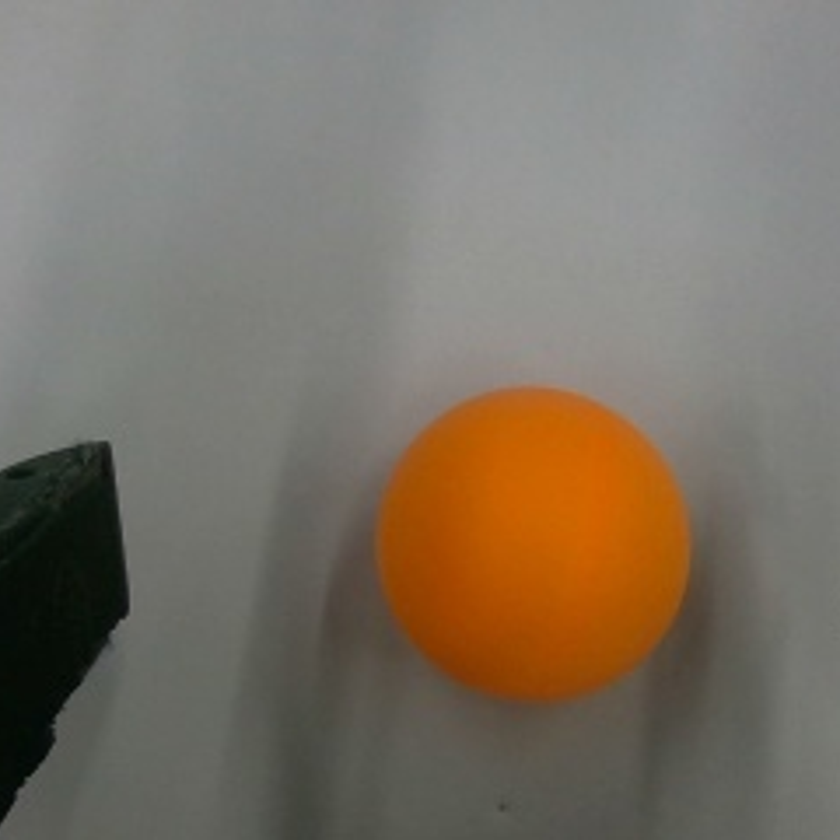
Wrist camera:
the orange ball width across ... 40mm.
